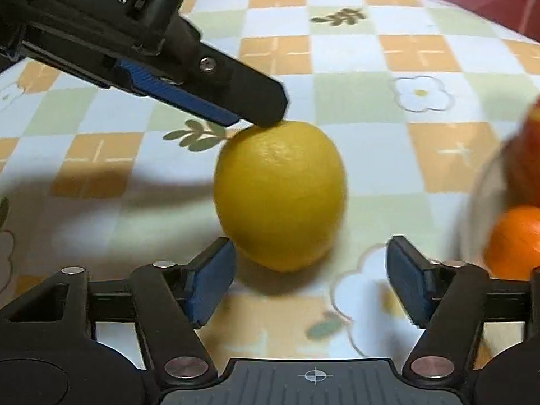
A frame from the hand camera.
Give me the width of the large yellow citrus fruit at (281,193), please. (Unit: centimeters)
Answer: 5.0 cm
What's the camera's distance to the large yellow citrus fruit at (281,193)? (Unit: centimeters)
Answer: 14.6 cm
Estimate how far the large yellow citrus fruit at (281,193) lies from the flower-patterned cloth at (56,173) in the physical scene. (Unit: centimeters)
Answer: 17.6 cm
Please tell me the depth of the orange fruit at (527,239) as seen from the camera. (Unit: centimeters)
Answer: 14.9 cm
